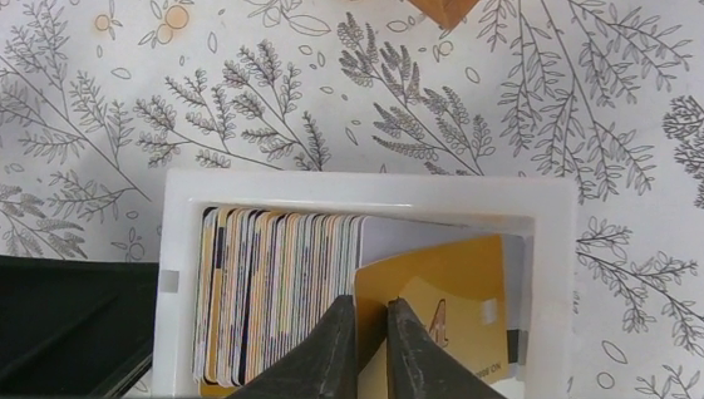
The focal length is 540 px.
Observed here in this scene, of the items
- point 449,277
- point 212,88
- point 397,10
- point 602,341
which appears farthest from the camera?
point 212,88

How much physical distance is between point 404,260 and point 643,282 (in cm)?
11.4

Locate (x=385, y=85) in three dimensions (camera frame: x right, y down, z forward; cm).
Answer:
(1.5, -4.8, 23.5)

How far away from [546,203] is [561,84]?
0.314ft

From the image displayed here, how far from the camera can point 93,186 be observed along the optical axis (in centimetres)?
27.2

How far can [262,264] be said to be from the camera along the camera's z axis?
157 millimetres

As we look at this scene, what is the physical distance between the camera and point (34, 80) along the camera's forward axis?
28.9 centimetres

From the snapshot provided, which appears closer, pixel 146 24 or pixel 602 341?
pixel 602 341

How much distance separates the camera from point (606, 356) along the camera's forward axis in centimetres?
19.8

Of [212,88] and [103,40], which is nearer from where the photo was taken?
[212,88]

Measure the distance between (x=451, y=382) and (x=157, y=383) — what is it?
0.113 metres

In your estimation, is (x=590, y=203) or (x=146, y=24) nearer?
(x=590, y=203)

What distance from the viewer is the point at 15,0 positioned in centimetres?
29.8

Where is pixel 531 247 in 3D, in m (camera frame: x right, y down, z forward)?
(0.047, 0.013, 0.139)

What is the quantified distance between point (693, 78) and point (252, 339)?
0.184 m

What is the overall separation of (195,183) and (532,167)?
128 mm

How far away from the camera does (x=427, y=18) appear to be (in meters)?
0.233

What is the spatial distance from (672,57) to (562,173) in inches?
2.32

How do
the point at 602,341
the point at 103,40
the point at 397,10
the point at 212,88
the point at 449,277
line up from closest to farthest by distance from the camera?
1. the point at 449,277
2. the point at 602,341
3. the point at 397,10
4. the point at 212,88
5. the point at 103,40

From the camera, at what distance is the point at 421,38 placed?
0.233 meters

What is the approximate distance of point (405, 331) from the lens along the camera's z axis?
0.111m

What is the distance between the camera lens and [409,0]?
0.766 feet

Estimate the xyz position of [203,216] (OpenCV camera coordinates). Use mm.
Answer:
(-44, 5, 166)
